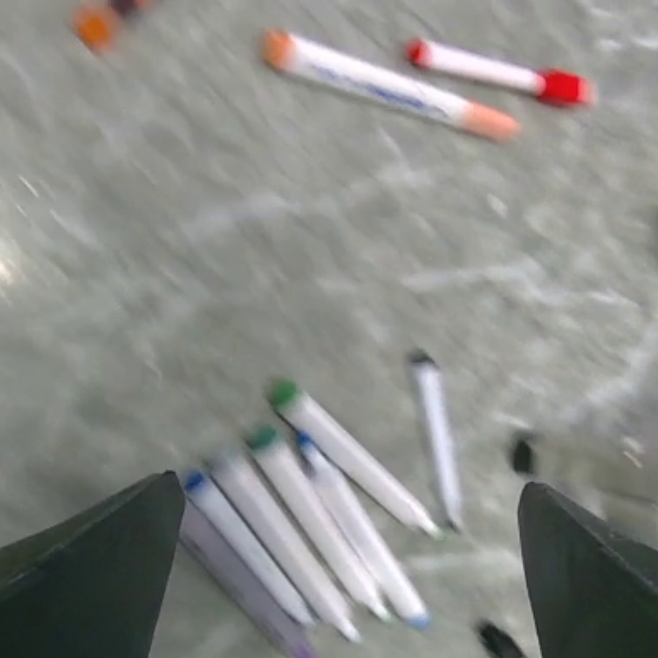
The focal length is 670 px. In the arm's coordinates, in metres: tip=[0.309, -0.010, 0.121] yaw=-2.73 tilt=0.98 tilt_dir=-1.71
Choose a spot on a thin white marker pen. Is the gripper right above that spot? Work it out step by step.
Thin white marker pen: at (235, 474)
Where the gripper would land: (170, 439)
Error right in the picture ≈ 0.022 m
Error up in the picture ≈ -0.014 m
Picture right, in the arm's axes = (cos(yaw), sin(yaw)) = (cos(-2.73), sin(-2.73)) = (-0.916, -0.400)
Picture up, in the arm's axes = (-sin(yaw), cos(yaw)) = (0.400, -0.916)
Move = error right · picture right + error up · picture up = 0.022 · (-0.916, -0.400) + (-0.014) · (0.400, -0.916) = (-0.026, 0.004) m
Goal = tip + move = (0.309, -0.010) + (-0.026, 0.004) = (0.283, -0.006) m
Distance to move = √((-0.026)² + 0.004²) = 0.026 m
Lined up (within 0.02 m)? 0.026 ≥ 0.02, so no
